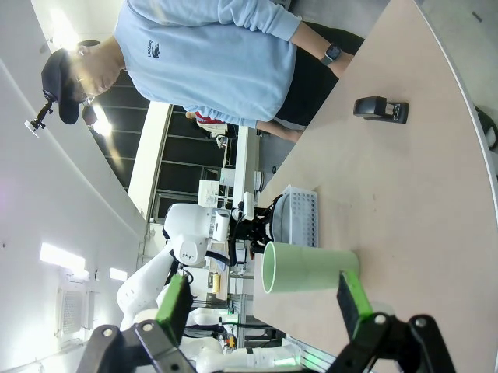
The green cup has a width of 2.9in.
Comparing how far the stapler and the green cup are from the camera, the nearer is the stapler.
